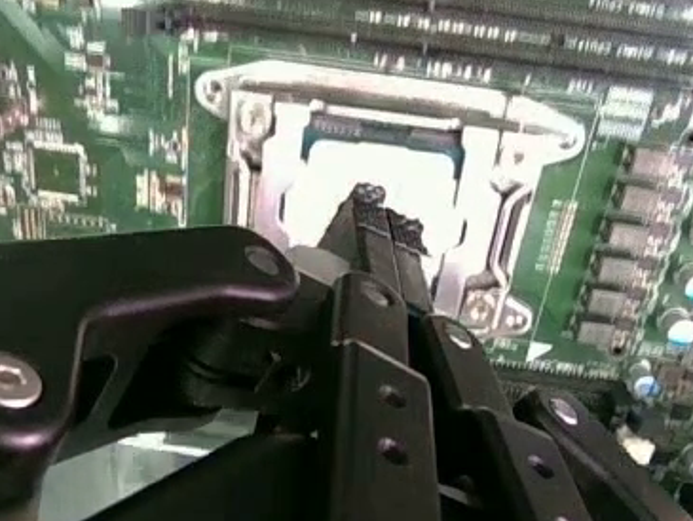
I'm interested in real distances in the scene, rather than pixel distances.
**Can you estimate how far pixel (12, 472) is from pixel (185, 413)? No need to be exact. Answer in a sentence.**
As the crow flies, pixel (185, 413) to pixel (12, 472) is 4 cm.

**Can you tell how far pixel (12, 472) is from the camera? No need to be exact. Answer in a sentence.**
Pixel (12, 472) is at a depth of 7 cm.

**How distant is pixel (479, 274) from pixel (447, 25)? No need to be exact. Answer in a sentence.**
Taking depth into account, pixel (447, 25) and pixel (479, 274) are 7 cm apart.

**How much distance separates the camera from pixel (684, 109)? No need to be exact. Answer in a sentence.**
The range from the camera to pixel (684, 109) is 20 cm.

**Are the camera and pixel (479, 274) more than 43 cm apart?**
nope

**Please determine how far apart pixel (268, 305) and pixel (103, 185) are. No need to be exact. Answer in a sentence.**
A straight line from pixel (268, 305) to pixel (103, 185) would be 13 cm long.

